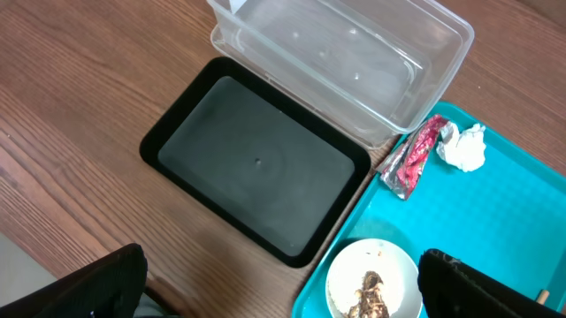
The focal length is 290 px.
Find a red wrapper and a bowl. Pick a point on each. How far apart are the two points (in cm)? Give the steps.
Red wrapper: pixel (401, 167), depth ≈ 40.3 cm
Bowl: pixel (372, 254), depth ≈ 38.4 cm
Offset across the image ≈ 12.6 cm
Depth offset = 40.3 - 38.4 = 1.9 cm
Straight-line distance = √(offset across the image² + depth offset²) = √(12.6² + 1.9²) = 12.7 cm
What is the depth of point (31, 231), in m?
0.38
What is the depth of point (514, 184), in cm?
43.2
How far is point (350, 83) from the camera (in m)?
0.45
